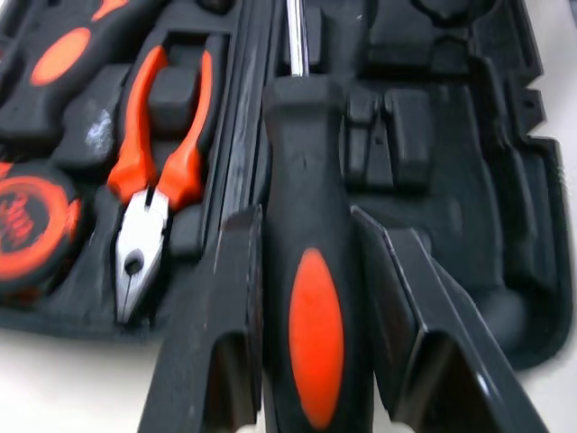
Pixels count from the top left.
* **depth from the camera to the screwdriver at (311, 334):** 67 mm
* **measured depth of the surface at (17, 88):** 152 mm
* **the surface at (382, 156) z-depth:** 159 mm
